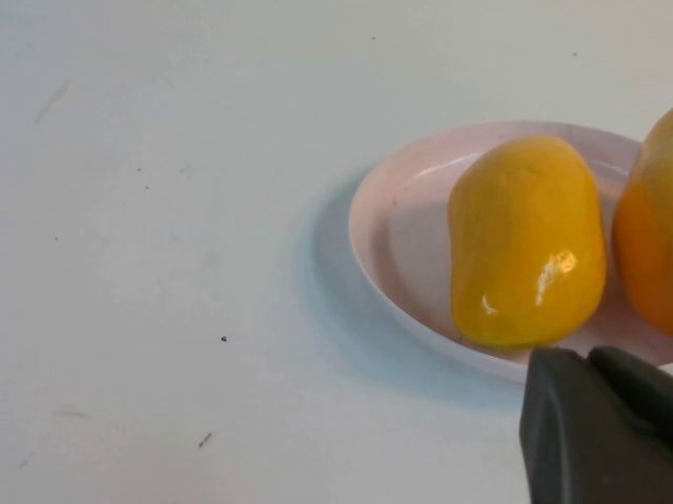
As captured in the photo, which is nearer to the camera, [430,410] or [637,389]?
[637,389]

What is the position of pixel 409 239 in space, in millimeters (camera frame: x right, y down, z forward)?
(40, -14, 332)

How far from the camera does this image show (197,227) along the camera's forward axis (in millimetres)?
351

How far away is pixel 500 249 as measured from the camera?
250 millimetres

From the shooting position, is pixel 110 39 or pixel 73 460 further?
pixel 110 39

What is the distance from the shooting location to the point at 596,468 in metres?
0.073

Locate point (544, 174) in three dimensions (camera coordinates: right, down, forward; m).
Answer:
(0.088, -0.038, 0.267)

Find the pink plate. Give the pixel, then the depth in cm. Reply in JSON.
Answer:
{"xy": [405, 242], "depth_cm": 33.1}

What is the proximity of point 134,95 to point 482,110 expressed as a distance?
250 mm

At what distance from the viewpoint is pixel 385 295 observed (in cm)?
27.5

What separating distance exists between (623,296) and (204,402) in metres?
0.188

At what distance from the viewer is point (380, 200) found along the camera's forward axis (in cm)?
34.7

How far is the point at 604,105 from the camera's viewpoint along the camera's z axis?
0.430 m

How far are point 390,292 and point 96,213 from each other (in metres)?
0.178

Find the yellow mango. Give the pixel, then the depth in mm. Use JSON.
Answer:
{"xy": [526, 242], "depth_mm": 246}

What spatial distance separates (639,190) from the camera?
269 mm

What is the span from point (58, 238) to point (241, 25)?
0.976 feet

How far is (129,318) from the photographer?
301 millimetres

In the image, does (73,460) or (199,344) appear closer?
(73,460)
